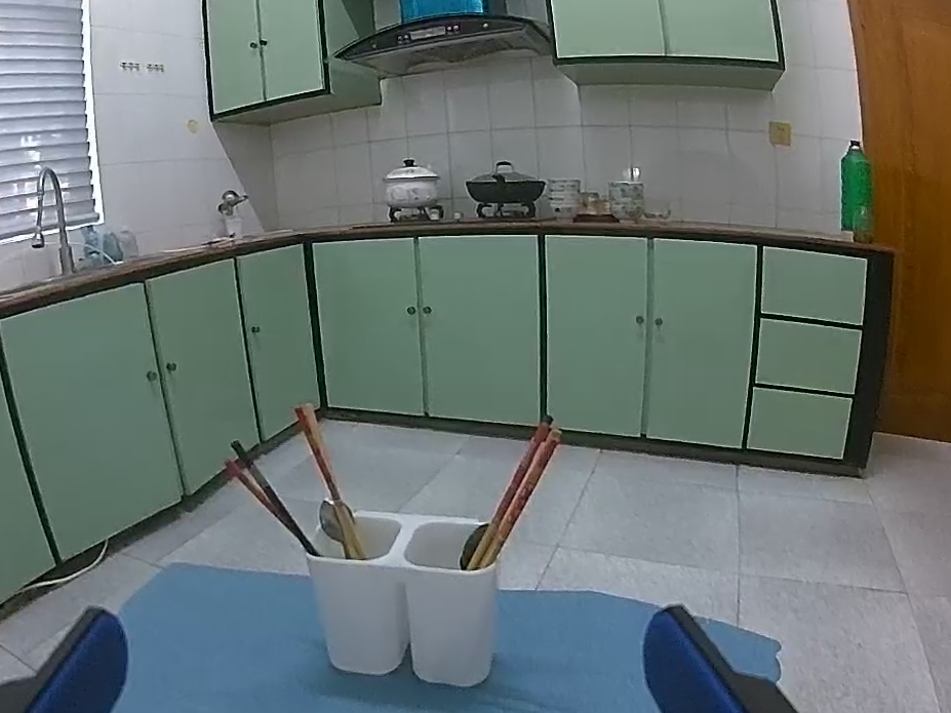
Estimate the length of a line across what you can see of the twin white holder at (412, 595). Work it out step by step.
Real size ≈ 14.2 cm
Opposite edges: (315, 592), (496, 605)
Apparent size = √((496 − 315)² + (605 − 592)²) = 181 px
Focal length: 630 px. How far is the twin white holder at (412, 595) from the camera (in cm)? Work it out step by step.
Distance from the camera = focal length × real size ÷ apparent size = 630 × 14.2 ÷ 181 = 49.4 cm
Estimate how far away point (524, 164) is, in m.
2.386
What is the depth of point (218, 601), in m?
0.615
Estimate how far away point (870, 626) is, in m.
1.082
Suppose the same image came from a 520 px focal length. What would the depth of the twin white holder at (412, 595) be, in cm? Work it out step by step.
Distance from the camera = focal length × real size ÷ apparent size = 520 × 14.2 ÷ 181 = 40.8 cm
